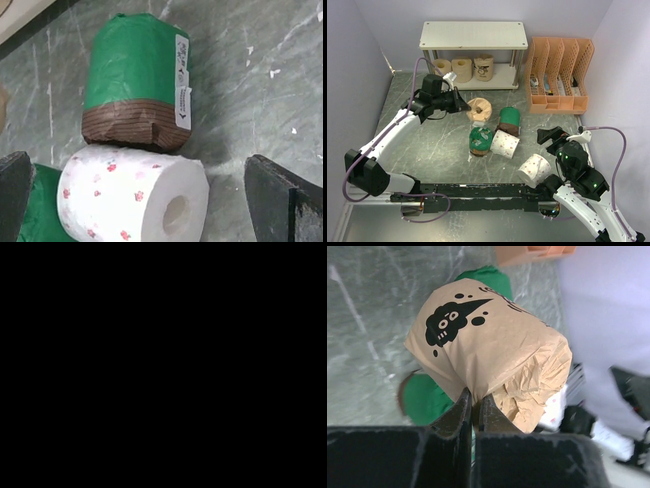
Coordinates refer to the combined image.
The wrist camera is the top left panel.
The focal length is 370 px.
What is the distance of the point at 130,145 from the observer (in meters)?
0.406

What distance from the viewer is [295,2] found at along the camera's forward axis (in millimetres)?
400

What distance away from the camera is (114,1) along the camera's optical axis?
0.574 m

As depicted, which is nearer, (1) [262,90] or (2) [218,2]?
(1) [262,90]

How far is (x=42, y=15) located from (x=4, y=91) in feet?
1.120

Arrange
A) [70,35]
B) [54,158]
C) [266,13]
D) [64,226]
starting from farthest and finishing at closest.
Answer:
[70,35] > [54,158] > [266,13] > [64,226]

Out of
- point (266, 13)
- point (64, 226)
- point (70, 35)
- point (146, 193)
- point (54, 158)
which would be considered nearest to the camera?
point (146, 193)

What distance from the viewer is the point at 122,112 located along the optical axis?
36.0cm

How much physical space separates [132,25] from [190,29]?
110 millimetres

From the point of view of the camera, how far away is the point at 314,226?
88mm

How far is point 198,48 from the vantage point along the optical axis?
455 millimetres

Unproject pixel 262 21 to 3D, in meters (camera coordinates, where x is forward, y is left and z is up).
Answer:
(0.416, -0.112, 0.111)

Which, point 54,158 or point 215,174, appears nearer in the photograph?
point 215,174

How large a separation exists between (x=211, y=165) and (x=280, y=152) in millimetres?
73

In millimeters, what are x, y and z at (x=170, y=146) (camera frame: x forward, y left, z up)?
(376, -9, -25)

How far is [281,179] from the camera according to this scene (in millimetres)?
113

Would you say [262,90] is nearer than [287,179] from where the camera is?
No

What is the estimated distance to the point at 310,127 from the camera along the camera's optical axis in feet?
1.160

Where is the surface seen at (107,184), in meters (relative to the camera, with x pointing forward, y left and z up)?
(0.338, 0.050, -0.058)

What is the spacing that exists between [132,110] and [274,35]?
17.7 cm

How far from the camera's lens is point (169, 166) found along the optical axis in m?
0.328

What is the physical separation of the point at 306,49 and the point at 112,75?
19.8 cm

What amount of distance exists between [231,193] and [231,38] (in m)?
0.178
